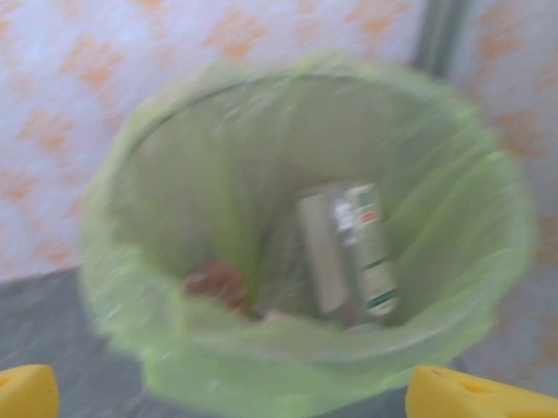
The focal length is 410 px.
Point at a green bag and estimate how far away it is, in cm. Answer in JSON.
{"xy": [216, 155], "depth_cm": 37.3}
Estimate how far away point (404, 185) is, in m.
0.357
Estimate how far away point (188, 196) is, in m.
0.371
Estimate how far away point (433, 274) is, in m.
0.325
